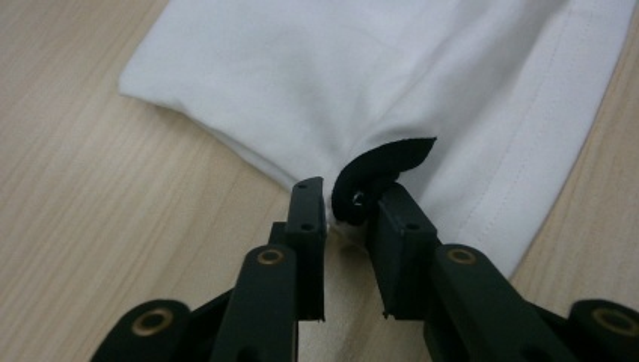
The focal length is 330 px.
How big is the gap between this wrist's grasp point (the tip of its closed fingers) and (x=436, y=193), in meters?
0.03

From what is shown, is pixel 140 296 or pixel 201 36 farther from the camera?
pixel 201 36

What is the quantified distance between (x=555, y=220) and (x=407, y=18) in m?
0.09

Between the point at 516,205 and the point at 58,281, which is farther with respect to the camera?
the point at 58,281

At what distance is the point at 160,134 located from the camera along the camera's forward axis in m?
0.15

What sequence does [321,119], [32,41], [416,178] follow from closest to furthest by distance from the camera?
[416,178]
[321,119]
[32,41]

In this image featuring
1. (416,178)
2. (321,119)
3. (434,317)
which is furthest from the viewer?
(321,119)

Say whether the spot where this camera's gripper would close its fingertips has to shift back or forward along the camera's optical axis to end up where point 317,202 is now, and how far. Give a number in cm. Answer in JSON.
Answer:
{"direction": "back", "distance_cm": 2.6}

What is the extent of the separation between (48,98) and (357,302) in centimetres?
20.7

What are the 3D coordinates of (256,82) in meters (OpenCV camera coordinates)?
(-0.028, -0.045, 0.150)

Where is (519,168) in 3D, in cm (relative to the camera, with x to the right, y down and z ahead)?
(6.9, -0.4, 11.0)

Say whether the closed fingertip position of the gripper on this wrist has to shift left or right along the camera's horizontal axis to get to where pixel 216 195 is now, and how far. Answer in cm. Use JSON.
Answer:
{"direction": "left", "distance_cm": 5.3}

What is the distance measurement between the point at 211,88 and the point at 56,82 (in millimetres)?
113

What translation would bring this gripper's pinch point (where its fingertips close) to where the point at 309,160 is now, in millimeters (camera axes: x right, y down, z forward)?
(-14, -14, 3)

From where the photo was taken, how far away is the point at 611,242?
9.3 cm

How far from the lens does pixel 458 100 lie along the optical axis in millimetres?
99

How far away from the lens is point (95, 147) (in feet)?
0.54

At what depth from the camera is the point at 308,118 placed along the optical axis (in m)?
0.13

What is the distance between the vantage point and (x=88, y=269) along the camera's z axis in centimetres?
13.8

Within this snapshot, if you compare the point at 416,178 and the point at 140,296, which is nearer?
the point at 416,178

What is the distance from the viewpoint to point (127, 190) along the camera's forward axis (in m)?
0.15

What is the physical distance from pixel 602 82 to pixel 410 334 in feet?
0.34

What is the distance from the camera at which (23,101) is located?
0.19m

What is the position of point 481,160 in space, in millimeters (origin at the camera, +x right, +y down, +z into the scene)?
(49, -6, 97)

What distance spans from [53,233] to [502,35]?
209mm

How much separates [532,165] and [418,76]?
0.05 meters

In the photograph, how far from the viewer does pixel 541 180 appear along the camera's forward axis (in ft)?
0.35
